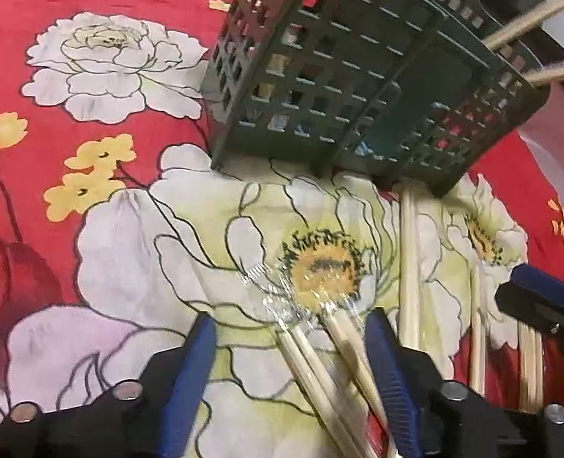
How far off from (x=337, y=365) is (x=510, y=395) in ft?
0.400

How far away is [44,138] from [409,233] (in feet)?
0.603

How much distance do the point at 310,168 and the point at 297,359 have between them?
0.333ft

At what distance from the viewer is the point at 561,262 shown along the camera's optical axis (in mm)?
289

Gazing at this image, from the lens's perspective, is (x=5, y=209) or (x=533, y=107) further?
(x=533, y=107)

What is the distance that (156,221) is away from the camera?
0.127 metres

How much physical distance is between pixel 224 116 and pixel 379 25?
0.076 m

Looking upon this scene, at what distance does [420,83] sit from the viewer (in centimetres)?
15.6

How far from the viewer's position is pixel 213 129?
0.540 feet

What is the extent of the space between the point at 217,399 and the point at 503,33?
0.263 m

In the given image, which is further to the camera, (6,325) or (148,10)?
(148,10)

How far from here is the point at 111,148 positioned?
0.139 m

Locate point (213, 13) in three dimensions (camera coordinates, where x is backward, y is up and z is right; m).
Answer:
(-0.238, 0.162, -0.052)

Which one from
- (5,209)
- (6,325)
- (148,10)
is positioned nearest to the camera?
(6,325)

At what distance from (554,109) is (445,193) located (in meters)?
0.396

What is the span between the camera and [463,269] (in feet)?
0.658

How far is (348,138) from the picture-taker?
17.7 centimetres

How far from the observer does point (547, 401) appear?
17.1 cm

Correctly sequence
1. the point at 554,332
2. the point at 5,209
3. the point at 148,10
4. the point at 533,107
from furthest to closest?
the point at 148,10
the point at 533,107
the point at 554,332
the point at 5,209

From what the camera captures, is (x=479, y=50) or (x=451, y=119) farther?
(x=451, y=119)

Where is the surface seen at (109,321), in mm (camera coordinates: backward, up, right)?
(-100, -28, -53)

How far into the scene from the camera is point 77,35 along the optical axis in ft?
0.544

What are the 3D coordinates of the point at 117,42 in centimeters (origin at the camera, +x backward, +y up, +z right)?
(-17.6, 10.8, -9.5)
